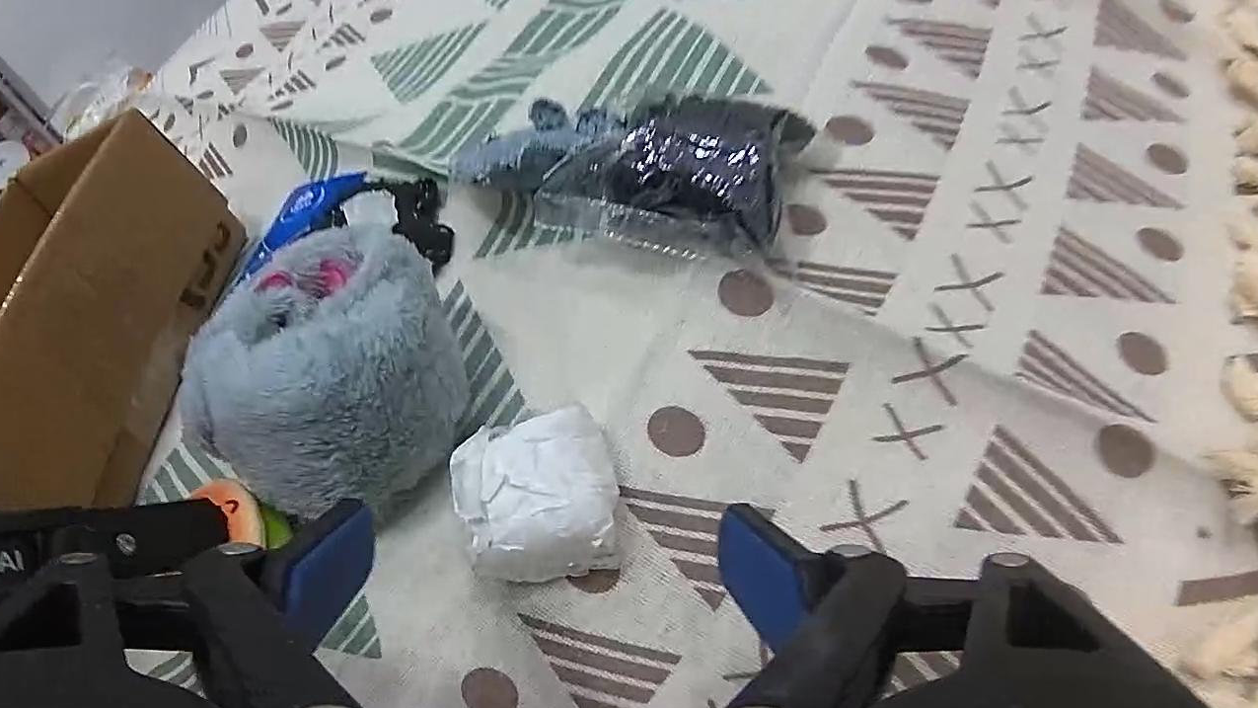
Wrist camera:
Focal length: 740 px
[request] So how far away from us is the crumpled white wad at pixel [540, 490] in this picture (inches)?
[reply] It's about 7.3 in away.
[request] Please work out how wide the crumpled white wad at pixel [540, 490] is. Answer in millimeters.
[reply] About 44 mm across.
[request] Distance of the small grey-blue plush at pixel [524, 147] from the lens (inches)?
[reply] The camera is 9.6 in from the small grey-blue plush at pixel [524, 147].
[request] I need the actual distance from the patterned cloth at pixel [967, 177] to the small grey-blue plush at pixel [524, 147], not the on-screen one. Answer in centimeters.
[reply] Approximately 15.4 cm.
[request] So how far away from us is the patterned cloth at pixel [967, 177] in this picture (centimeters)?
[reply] Depth: 22.0 cm.
